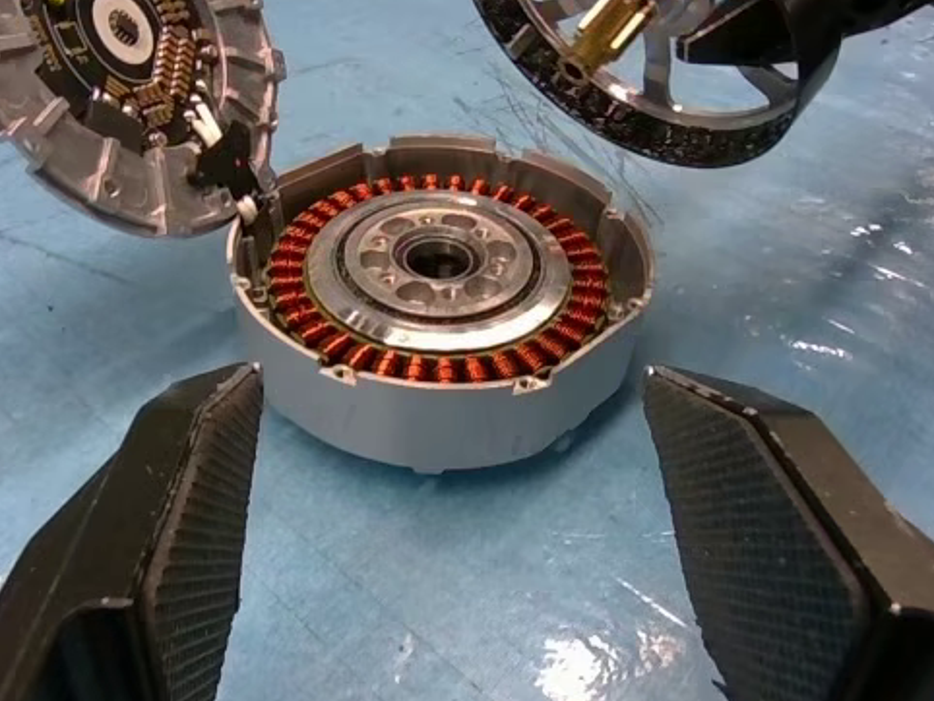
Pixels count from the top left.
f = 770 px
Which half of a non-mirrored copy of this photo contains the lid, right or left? left
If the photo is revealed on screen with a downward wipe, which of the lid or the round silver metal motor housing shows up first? the lid
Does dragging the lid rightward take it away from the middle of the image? no
